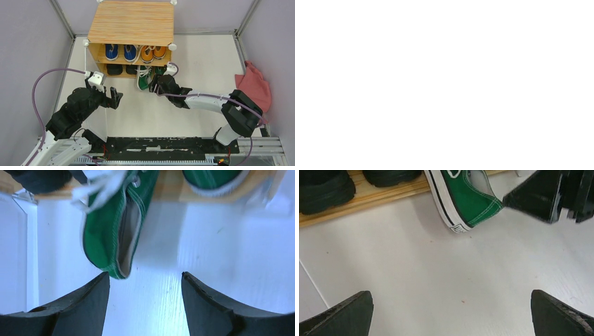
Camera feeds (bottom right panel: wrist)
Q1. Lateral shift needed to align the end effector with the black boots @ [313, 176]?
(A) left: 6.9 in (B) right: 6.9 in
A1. A

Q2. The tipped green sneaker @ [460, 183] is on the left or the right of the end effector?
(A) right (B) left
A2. A

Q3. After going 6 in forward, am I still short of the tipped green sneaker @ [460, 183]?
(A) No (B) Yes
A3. B

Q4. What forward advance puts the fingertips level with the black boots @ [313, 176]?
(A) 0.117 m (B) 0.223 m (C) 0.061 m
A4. B

